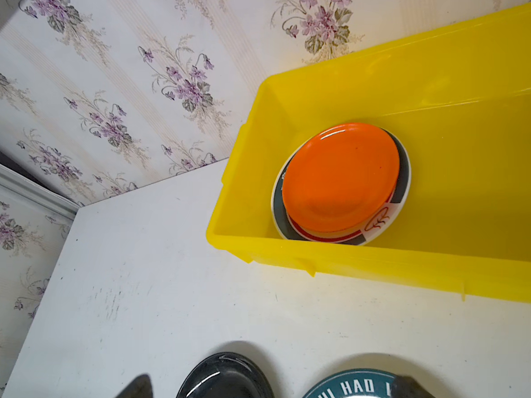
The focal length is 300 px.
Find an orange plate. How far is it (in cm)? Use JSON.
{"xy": [343, 169], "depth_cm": 39.0}
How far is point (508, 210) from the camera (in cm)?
29.0
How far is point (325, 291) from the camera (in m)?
0.35
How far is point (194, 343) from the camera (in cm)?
41.7
